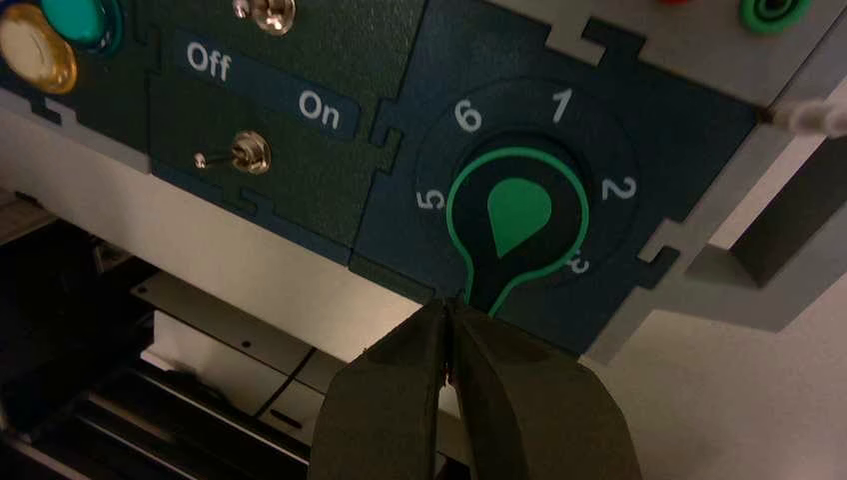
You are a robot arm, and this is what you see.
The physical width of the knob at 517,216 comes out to 1.6 inches.
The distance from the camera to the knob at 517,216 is 4.9 inches.
